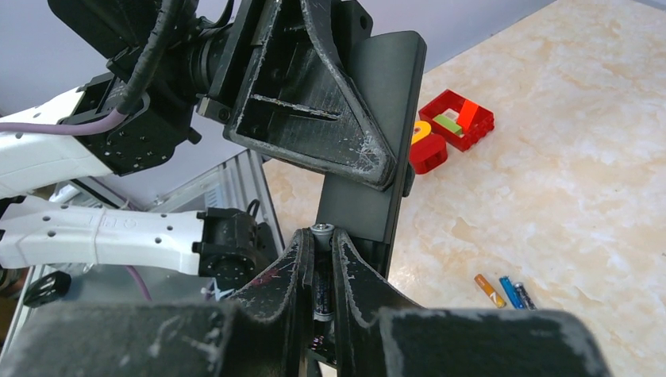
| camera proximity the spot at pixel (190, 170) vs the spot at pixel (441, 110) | The spot at pixel (441, 110). |
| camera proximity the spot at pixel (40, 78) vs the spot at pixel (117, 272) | The spot at pixel (40, 78). |
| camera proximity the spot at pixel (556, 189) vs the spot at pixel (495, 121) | The spot at pixel (556, 189). |
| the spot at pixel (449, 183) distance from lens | 19.8 inches. |
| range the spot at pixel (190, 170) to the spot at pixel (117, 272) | 9.5 inches. |
